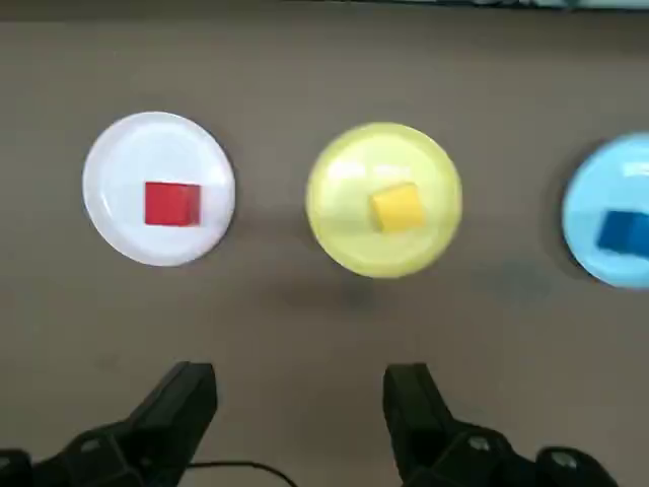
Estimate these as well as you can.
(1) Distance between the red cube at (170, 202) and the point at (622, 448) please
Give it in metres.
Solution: Around 0.677 m.
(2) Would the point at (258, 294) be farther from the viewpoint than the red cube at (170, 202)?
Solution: Yep.
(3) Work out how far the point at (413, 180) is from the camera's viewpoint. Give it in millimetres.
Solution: Around 480 mm.
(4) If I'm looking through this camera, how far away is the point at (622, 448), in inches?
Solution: Around 21.2 in.
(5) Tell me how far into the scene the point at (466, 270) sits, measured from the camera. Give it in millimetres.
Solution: Around 504 mm.
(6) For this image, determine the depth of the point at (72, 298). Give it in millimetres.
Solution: Around 512 mm.
